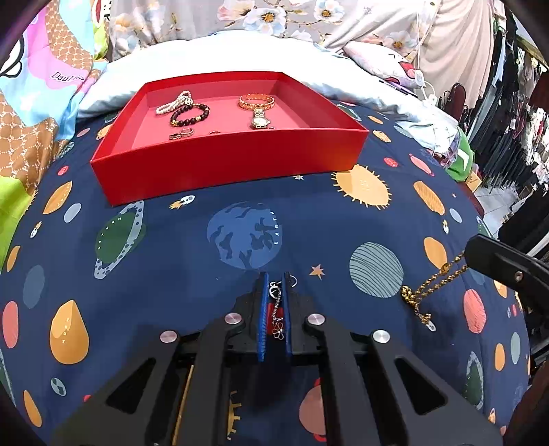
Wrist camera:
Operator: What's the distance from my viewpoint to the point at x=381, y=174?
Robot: around 0.224 m
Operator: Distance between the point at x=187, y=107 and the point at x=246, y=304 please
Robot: around 0.295 m
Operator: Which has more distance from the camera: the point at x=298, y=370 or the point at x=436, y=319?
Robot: the point at x=436, y=319
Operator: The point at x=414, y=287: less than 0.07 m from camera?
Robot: no
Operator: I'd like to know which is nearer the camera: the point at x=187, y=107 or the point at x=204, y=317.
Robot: the point at x=204, y=317
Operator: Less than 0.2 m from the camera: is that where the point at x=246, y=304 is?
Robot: yes
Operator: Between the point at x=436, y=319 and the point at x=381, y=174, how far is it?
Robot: around 0.171 m
